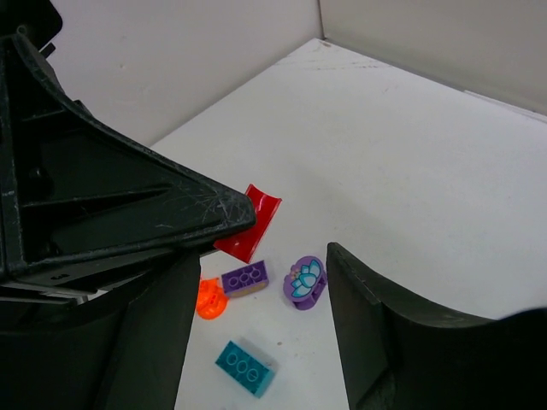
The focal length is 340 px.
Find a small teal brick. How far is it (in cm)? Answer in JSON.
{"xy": [234, 360], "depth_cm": 39.3}
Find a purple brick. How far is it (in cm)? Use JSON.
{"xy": [248, 279], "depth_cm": 44.8}
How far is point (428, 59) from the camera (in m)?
0.63
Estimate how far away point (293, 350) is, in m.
0.40
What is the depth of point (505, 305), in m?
0.36
